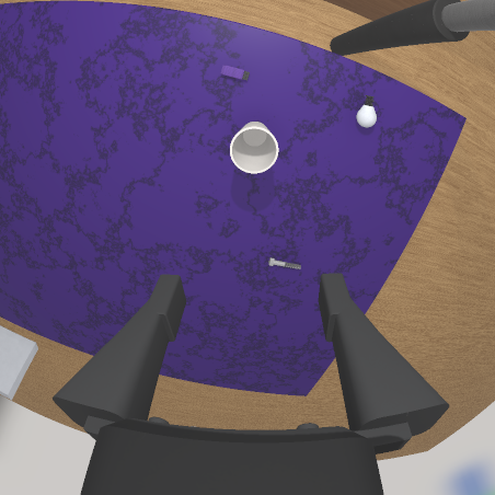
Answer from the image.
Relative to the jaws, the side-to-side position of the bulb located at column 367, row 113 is 0.17 m to the right.
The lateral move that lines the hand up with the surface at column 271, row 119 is 0.01 m to the right.
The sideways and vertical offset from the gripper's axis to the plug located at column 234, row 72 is 0.05 m to the left and 0.10 m up.
